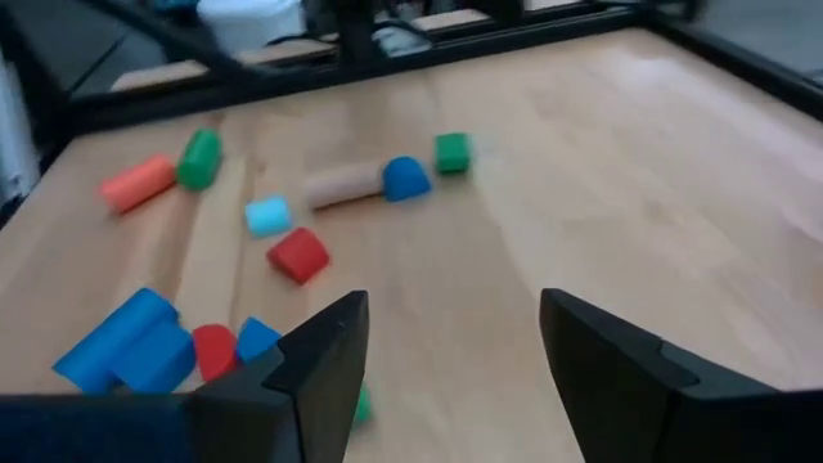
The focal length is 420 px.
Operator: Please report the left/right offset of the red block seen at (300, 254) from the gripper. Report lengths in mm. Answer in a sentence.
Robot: To line the gripper up with the red block seen at (300, 254), it needs to move 87 millimetres left.
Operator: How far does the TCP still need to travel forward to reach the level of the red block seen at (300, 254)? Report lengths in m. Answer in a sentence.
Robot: The red block seen at (300, 254) lies ahead of the gripper tips, along the gripper axis, by 0.166 metres.
